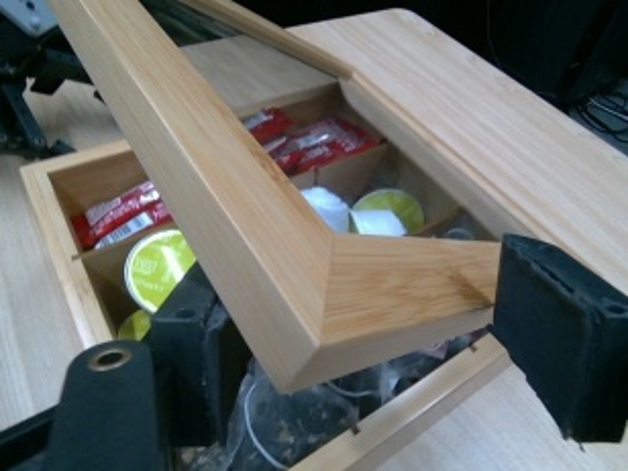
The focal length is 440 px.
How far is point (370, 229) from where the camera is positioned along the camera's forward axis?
0.868 feet

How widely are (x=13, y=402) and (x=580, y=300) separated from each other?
0.284 meters

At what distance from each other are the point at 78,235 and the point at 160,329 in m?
0.237

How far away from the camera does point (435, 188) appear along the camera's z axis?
0.285 m

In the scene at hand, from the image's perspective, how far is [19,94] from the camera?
318mm

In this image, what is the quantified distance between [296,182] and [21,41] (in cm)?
21.1

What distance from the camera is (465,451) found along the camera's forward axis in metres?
0.245

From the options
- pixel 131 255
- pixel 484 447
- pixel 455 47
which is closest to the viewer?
pixel 131 255

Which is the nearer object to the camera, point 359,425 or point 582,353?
point 582,353

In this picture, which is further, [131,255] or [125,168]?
[125,168]

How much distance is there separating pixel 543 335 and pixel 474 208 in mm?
189

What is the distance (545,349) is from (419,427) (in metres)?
0.167

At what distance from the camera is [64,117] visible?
1.327 ft

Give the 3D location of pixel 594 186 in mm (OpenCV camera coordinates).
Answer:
(266, -46, 404)

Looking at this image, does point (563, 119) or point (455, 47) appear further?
point (455, 47)

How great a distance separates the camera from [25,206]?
0.336m

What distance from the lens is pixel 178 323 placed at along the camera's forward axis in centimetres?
6.9

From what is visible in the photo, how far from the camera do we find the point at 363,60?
0.516 metres

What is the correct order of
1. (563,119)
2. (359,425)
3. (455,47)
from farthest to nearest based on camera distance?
1. (455,47)
2. (563,119)
3. (359,425)

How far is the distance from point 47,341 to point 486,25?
1645 mm

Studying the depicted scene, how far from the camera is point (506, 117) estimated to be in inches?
18.31

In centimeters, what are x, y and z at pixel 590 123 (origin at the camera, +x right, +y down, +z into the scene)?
(105.6, -42.9, 162.7)

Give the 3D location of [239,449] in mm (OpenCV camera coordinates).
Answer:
(-30, 86, 179)
